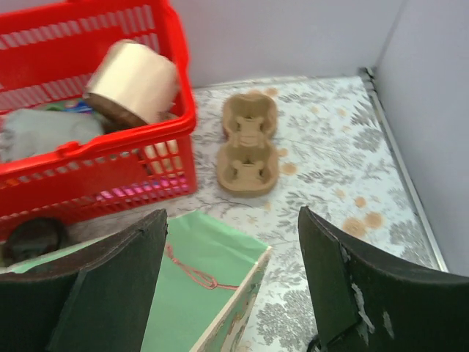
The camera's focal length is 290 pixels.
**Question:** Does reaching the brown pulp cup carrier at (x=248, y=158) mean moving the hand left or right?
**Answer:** right

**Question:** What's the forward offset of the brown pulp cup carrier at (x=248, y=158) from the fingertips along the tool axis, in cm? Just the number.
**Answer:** 29.5

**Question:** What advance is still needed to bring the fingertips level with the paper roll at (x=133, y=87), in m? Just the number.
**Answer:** 0.289

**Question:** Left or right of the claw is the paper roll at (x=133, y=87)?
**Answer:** left

